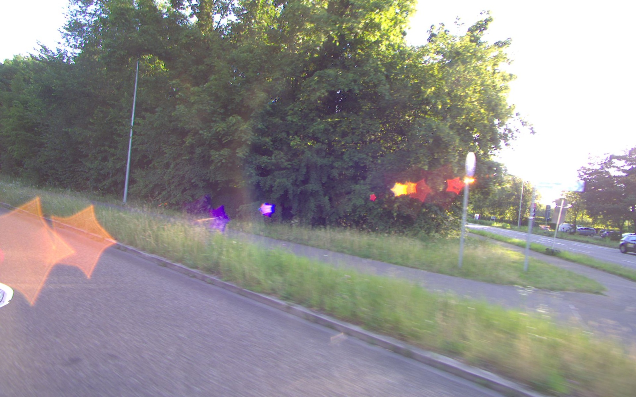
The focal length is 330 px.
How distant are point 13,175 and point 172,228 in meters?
34.1

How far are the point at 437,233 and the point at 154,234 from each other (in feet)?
42.2

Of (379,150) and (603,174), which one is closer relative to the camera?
(379,150)

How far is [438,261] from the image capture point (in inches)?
345

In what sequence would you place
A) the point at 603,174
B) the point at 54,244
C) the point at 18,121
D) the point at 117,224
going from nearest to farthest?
1. the point at 54,244
2. the point at 117,224
3. the point at 18,121
4. the point at 603,174

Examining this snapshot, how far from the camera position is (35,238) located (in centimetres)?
771

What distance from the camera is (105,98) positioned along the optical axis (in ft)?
73.5

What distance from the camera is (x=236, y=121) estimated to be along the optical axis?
1340cm

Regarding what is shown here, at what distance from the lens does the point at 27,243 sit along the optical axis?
22.9ft

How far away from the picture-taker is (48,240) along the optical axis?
7575 mm

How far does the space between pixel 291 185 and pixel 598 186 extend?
49.3 m

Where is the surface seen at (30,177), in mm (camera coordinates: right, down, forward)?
(-23818, -2373, 26947)

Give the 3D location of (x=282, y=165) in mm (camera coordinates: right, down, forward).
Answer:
(-1673, -1783, 14631)

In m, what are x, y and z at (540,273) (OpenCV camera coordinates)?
(6.03, 1.75, 8.93)

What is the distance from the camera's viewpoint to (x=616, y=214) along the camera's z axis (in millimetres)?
42771

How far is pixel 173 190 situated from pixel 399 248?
12043 mm

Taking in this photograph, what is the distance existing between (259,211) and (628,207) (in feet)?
161

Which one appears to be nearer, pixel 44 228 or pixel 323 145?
pixel 44 228

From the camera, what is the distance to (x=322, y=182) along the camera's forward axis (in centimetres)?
1439

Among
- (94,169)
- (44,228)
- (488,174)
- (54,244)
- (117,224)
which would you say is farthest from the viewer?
(94,169)

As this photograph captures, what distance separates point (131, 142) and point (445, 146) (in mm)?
16243

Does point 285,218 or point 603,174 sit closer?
point 285,218

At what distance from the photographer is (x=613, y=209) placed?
1660 inches
